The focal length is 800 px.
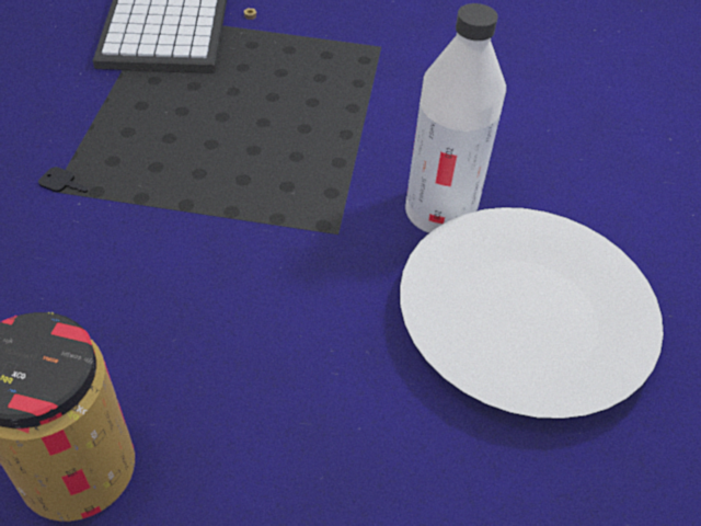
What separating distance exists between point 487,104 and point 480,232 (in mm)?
133

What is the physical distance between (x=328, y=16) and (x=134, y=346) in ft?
1.644

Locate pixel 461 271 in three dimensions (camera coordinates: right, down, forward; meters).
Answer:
(0.097, 0.007, 0.700)

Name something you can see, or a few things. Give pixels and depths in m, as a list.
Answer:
- key (59, 181): 0.752 m
- bottle (456, 123): 0.636 m
- plate (531, 312): 0.677 m
- jar (60, 419): 0.459 m

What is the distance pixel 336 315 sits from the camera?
0.671 meters

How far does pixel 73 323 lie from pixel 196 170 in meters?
0.319

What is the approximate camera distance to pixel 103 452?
1.664 feet

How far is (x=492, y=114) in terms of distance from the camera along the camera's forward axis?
2.092 ft

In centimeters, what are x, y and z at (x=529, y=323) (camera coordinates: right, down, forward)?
(15.0, 5.1, 67.0)

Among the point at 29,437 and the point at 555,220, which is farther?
the point at 555,220

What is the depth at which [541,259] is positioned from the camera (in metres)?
0.714

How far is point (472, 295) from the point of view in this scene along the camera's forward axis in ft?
2.252

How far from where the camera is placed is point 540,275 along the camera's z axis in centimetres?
70.4

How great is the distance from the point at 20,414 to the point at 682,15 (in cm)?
90.1

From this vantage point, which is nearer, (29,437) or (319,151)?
(29,437)

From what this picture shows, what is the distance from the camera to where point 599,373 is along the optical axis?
2.080 feet

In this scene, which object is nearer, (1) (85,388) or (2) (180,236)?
(1) (85,388)

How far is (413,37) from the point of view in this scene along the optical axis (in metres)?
0.936
